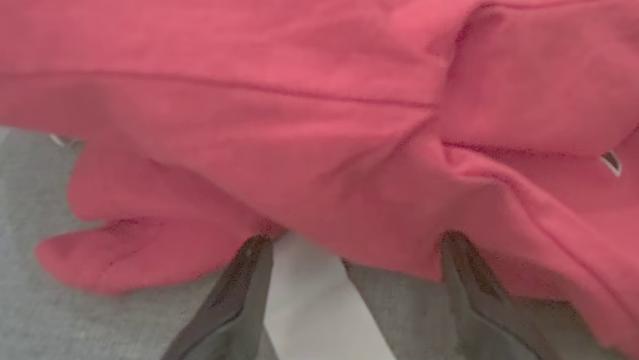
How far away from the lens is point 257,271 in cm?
9.3

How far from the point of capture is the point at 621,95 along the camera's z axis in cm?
9.1

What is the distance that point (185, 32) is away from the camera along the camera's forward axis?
7.7cm

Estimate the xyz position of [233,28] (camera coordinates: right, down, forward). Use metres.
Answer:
(-0.015, -0.027, 0.078)

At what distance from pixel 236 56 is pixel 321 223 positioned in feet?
0.116

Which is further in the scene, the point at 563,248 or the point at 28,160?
the point at 28,160

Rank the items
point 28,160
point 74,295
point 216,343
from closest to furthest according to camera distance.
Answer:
point 216,343 → point 74,295 → point 28,160

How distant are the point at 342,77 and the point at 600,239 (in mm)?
60

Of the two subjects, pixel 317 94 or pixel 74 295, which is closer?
pixel 317 94

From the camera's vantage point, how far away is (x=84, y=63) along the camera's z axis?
0.258 feet

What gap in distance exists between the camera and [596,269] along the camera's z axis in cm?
7.7

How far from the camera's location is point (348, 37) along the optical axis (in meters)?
0.075

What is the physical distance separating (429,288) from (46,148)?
13.9 cm

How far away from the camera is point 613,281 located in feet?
0.253

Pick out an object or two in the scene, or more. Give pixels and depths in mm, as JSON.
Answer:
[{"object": "red garment", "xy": [337, 70], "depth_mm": 75}, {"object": "white label", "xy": [333, 343], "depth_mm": 103}]

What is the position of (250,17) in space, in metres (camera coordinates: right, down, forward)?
(-0.012, -0.029, 0.079)

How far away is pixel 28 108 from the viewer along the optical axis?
0.298 feet

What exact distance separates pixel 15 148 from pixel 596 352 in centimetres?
19.6
